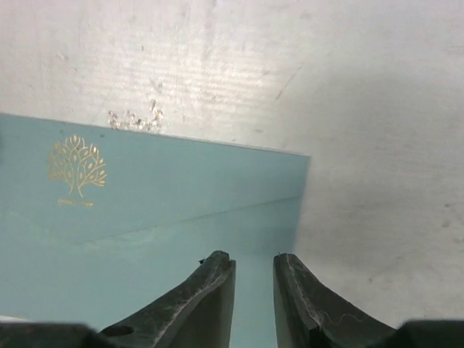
Please say if the envelope is on the left or right of the tool.
Left.
Along the approach axis only, how far from the fingertips to the envelope, in inches?
1.5 inches.
